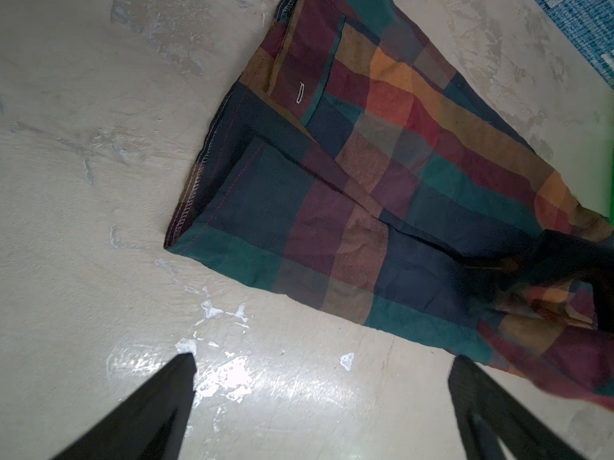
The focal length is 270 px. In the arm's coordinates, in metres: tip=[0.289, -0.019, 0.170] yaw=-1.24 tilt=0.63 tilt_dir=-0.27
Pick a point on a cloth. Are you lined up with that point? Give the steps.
Cloth: pixel (369, 198)
Spot straight below the gripper: (253, 287)
Gap right in the image ≈ 0.122 m
Gap up in the image ≈ 0.079 m
Image right, in the arm's axes = (cos(yaw), sin(yaw)) = (cos(-1.24), sin(-1.24)) = (0.325, -0.946)
Image up, in the arm's axes = (-sin(yaw), cos(yaw)) = (0.946, 0.325)
Move = gap right × image right + gap up × image up = 0.122 × (0.325, -0.946) + 0.079 × (0.946, 0.325) = (0.114, -0.090) m
New position = tip + move = (0.289, -0.019) + (0.114, -0.090) = (0.403, -0.109) m
Length of the move = √(0.114² + (-0.090)²) = 0.145 m
Lined up (within 0.02 m)? 0.145 ≥ 0.02, so no
